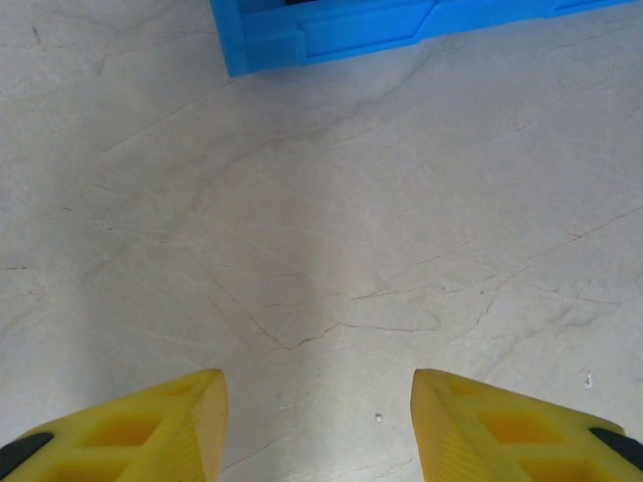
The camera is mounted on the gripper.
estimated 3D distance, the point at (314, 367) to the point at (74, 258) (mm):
154
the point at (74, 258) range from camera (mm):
228
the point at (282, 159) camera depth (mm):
243
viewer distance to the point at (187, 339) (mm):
230
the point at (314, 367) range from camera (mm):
234
